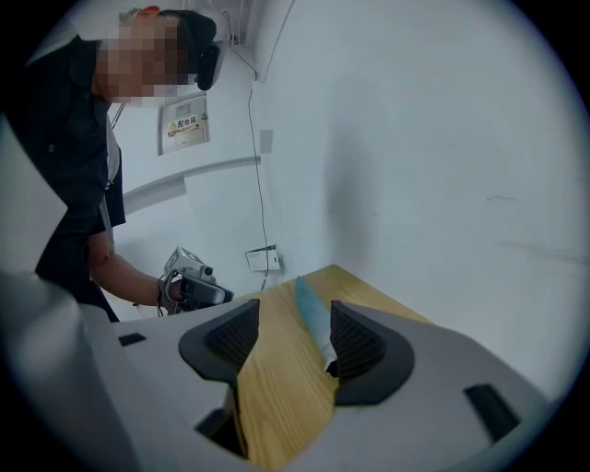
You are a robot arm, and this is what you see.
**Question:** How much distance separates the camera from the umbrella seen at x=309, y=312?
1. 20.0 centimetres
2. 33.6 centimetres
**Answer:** 2

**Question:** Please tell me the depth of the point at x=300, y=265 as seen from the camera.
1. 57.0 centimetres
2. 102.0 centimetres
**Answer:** 2

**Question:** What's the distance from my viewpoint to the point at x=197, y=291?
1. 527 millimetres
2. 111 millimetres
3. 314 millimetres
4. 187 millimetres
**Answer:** 4

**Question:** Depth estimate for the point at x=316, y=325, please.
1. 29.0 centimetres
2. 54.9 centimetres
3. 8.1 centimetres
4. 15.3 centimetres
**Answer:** 1

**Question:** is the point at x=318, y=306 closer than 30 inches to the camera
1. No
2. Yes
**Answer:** 2

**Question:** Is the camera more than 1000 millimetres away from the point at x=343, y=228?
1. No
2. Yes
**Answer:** 1

